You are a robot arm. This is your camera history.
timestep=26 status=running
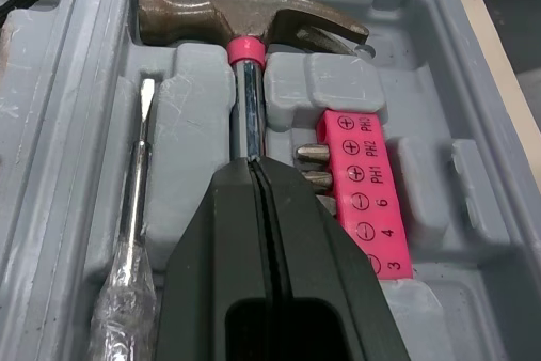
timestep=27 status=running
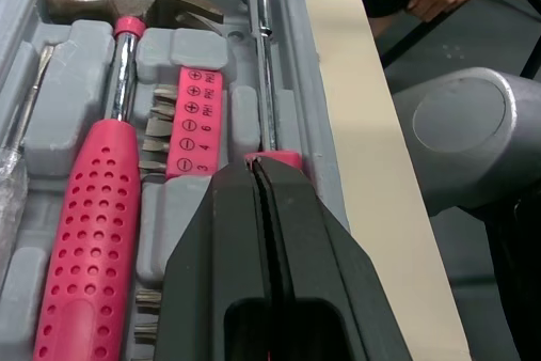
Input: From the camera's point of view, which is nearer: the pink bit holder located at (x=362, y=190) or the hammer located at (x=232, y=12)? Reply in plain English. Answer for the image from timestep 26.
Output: The pink bit holder is in front.
